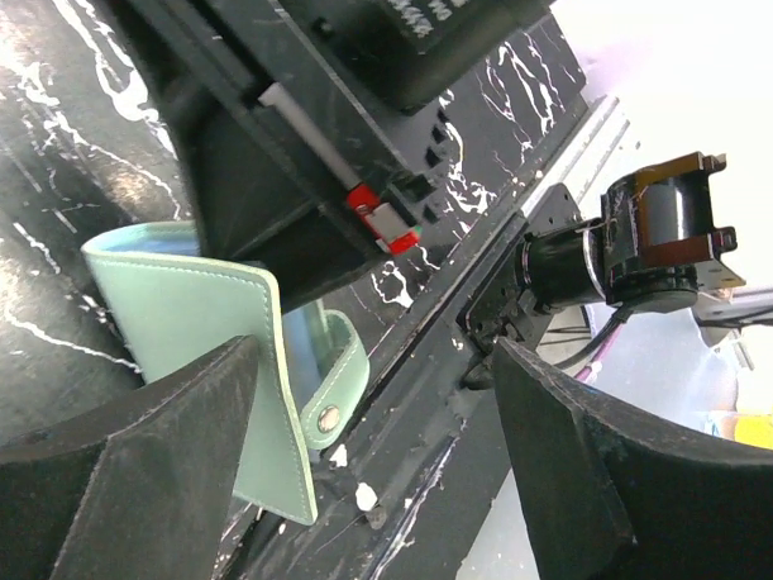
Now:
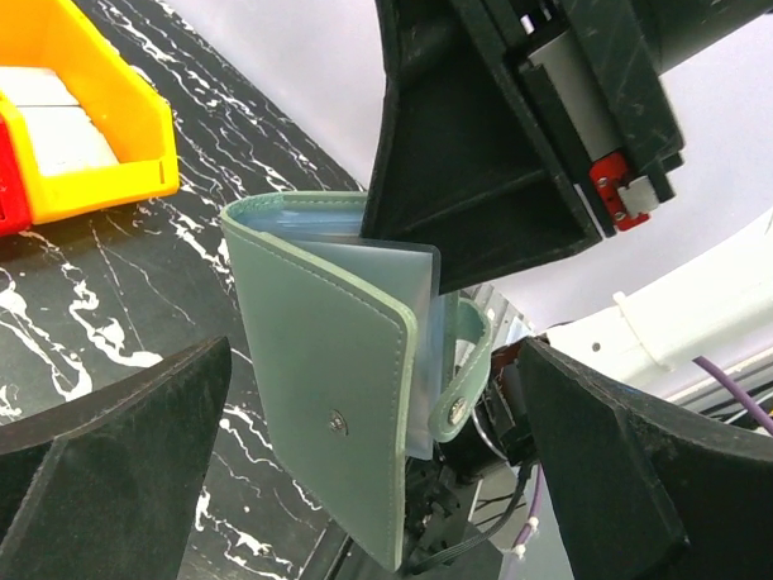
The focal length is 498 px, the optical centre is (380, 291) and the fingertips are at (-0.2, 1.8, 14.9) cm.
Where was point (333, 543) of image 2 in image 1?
[396, 341]
